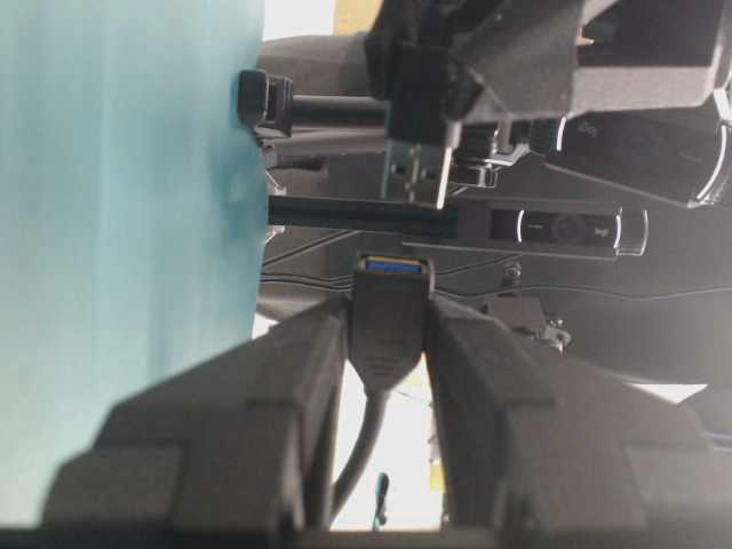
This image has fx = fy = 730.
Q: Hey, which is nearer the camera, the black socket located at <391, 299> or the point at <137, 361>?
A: The black socket located at <391, 299>
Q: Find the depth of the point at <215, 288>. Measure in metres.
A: About 0.498m
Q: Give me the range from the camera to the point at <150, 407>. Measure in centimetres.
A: About 8.2cm
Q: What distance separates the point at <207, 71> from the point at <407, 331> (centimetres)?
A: About 34.1cm
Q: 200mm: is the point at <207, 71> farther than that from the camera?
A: Yes
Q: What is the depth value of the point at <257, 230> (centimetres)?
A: About 57.2cm
